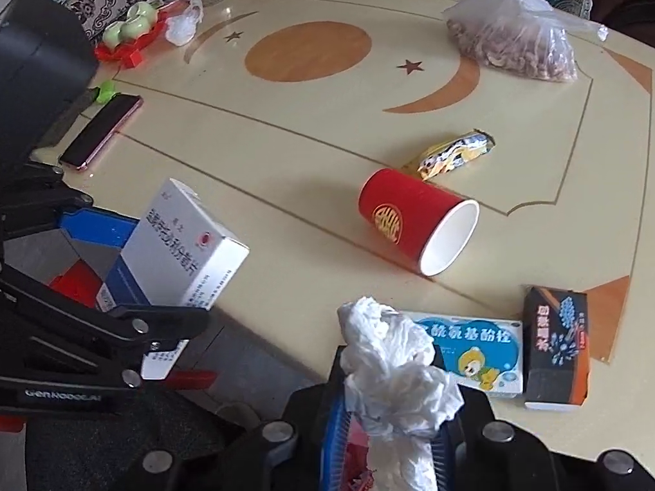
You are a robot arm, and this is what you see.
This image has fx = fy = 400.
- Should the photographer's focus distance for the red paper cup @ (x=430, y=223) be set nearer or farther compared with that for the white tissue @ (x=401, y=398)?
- Farther
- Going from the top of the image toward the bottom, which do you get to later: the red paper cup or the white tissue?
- The white tissue
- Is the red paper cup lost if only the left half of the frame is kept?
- Yes
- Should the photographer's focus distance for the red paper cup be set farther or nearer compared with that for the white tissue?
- Farther
